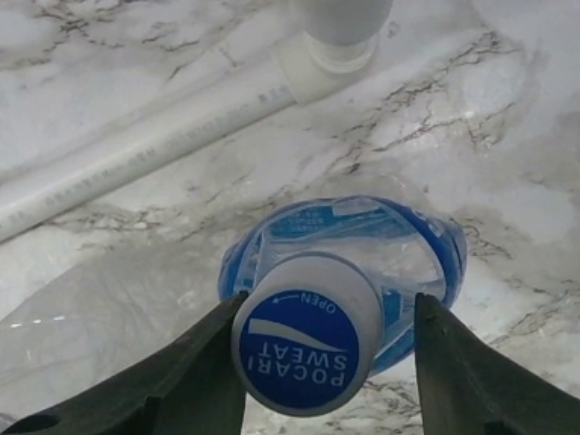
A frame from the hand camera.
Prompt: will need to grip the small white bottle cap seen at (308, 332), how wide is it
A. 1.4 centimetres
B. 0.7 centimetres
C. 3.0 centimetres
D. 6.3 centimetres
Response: C. 3.0 centimetres

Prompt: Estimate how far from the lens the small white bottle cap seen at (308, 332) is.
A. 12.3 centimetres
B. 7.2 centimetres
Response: A. 12.3 centimetres

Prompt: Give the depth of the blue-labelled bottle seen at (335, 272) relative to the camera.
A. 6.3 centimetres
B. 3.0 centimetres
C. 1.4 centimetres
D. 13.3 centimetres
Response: D. 13.3 centimetres

